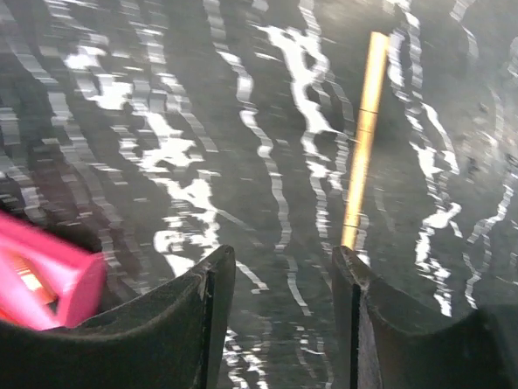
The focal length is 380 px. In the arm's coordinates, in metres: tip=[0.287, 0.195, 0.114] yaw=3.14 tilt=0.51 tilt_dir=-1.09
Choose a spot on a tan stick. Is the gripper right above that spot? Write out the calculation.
Tan stick: pixel (378, 39)
Going straight down, the gripper lands at: (326, 173)
Gap right in the image ~ 0.026 m
Gap up in the image ~ 0.077 m
Image right, in the arm's axes = (cos(yaw), sin(yaw)) = (cos(3.14), sin(3.14)) = (-1.000, 0.002)
Image up, in the arm's axes = (-sin(yaw), cos(yaw)) = (-0.002, -1.000)
Move = gap right * image right + gap up * image up = 0.026 * (-1.000, 0.002) + 0.077 * (-0.002, -1.000) = (-0.026, -0.077) m
New position = tip + move = (0.287, 0.195) + (-0.026, -0.077) = (0.261, 0.118) m
Length of the move = sqrt((-0.026)**2 + (-0.077)**2) = 0.081 m
Lined up (within 0.02 m)? 0.081 >= 0.02, so no
